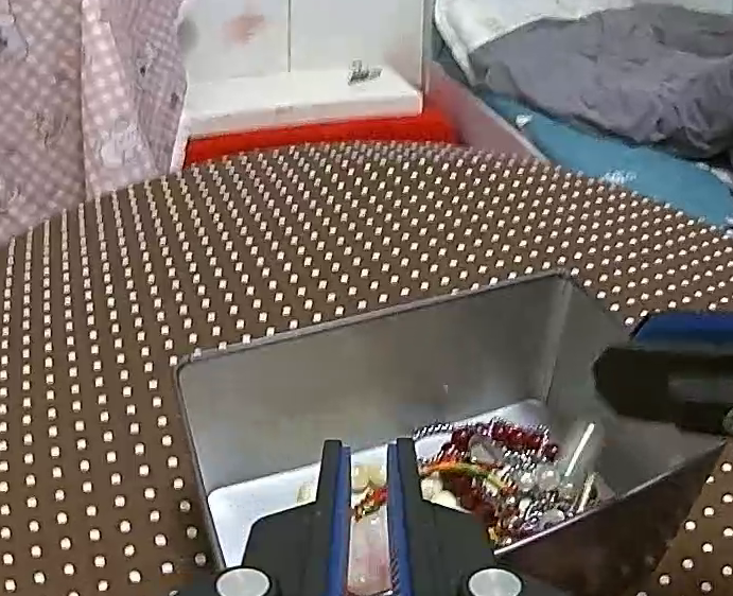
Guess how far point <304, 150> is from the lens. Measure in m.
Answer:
0.459
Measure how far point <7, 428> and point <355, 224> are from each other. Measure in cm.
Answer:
22.1
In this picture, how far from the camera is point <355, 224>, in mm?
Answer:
380
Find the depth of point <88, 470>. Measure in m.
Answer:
0.233
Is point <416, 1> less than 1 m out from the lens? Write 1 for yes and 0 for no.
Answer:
0
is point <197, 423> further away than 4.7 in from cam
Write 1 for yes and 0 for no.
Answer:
1
